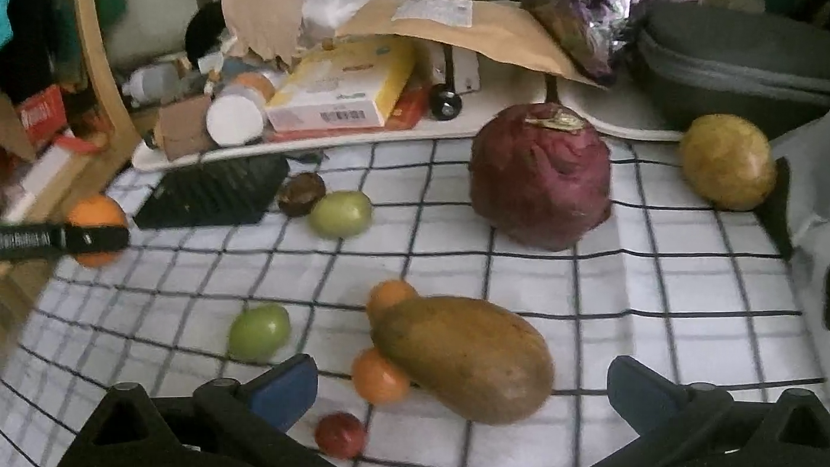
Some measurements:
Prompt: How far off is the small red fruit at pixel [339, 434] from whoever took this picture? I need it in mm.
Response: approx. 171 mm

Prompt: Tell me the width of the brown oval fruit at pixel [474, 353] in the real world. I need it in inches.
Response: approx. 1.8 in

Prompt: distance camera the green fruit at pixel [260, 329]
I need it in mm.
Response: approx. 206 mm

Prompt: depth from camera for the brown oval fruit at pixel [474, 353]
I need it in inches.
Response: approx. 6.5 in

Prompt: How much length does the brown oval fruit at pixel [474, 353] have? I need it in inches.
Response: approx. 2.8 in

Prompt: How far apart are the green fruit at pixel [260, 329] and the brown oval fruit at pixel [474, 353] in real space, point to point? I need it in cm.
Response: approx. 11.4 cm

